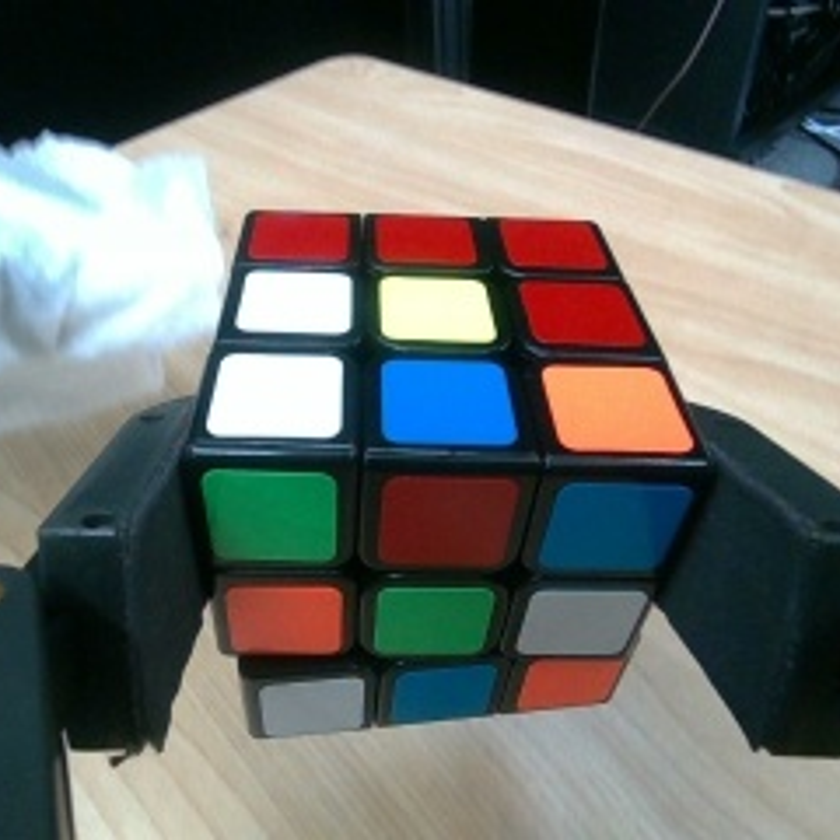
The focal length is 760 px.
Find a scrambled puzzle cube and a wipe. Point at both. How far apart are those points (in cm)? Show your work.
Scrambled puzzle cube: at (449, 463), depth ≈ 7.2 cm
Wipe: at (68, 260), depth ≈ 13.9 cm
Offset in the image plane ≈ 7.0 cm
Depth offset = 13.9 − 7.2 = 6.7 cm
Straight-line distance = √(offset in the image plane² + depth offset²) = √(7.0² + 6.7²) = 9.7 cm
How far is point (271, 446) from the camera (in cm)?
7.2
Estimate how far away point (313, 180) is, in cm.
40.0
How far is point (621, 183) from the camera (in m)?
0.363
